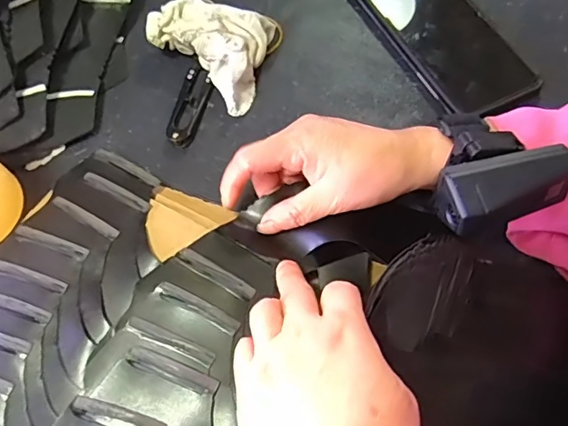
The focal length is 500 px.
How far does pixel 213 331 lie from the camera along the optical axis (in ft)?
0.920

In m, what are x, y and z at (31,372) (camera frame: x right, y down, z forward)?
(-0.134, 0.084, 0.271)

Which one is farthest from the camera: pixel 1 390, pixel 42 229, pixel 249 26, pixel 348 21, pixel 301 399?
pixel 348 21

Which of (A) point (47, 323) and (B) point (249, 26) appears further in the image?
(B) point (249, 26)

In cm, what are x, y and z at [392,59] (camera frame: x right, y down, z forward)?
(8.5, -12.0, 38.8)

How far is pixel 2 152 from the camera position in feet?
1.106

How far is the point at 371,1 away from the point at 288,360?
0.311 metres

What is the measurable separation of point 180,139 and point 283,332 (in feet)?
0.575

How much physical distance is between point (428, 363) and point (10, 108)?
31.1 cm

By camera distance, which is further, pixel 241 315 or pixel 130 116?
pixel 130 116

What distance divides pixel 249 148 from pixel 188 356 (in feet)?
0.395

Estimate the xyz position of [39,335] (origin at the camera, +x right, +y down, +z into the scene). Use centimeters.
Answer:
(-13.4, 6.7, 27.9)

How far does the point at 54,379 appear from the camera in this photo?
270 mm

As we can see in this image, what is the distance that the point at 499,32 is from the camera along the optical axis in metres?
0.392

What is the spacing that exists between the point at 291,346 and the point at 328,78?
232 millimetres

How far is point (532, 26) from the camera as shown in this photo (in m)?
0.402

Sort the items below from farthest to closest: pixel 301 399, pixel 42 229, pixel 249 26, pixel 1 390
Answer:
pixel 249 26 → pixel 42 229 → pixel 1 390 → pixel 301 399

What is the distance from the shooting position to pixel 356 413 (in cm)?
18.2

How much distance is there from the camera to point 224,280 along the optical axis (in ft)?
0.970

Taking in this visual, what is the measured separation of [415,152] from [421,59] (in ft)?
0.421

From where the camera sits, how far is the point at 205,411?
260mm

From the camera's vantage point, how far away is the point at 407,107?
14.63 inches

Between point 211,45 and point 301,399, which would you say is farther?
point 211,45
